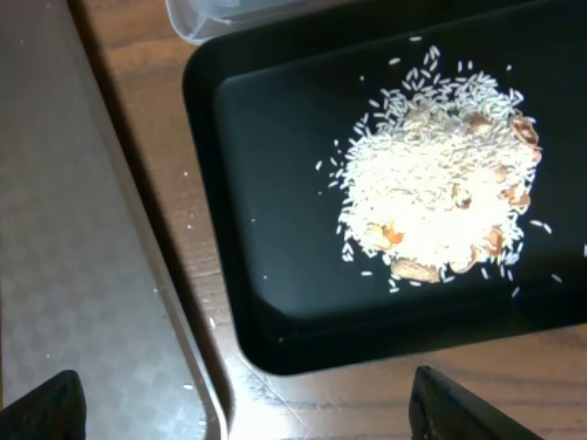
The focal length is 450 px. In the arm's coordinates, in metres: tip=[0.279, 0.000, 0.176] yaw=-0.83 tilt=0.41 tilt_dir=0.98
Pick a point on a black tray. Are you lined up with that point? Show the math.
Black tray: pixel (284, 80)
Where the gripper would land: (269, 292)
Error right in the picture ≈ 0.008 m
Error up in the picture ≈ 0.131 m
Picture right, in the arm's axes = (cos(yaw), sin(yaw)) = (cos(-0.83), sin(-0.83)) = (0.675, -0.738)
Picture up, in the arm's axes = (-sin(yaw), cos(yaw)) = (0.738, 0.675)
Move = error right × picture right + error up × picture up = 0.008 × (0.675, -0.738) + 0.131 × (0.738, 0.675) = (0.102, 0.083) m
Target = tip + move = (0.279, 0.000) + (0.102, 0.083) = (0.381, 0.083) m
Distance to move = √(0.102² + 0.083²) = 0.132 m
Lined up (within 0.02 m)? 0.132 ≥ 0.02, so no
